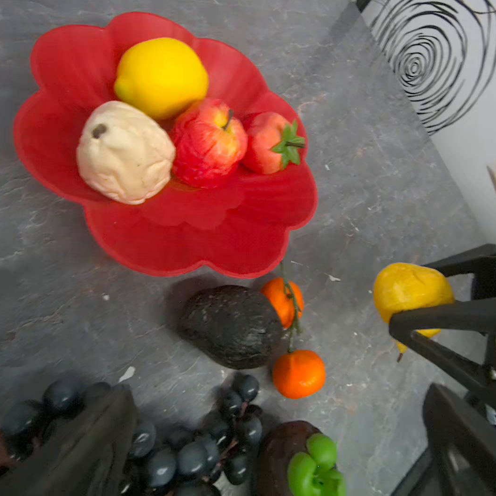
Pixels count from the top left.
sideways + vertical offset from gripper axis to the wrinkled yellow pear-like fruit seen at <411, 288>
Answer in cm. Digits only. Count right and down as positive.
[9.3, 5.0]
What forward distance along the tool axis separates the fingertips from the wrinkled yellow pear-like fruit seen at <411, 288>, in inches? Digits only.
4.4
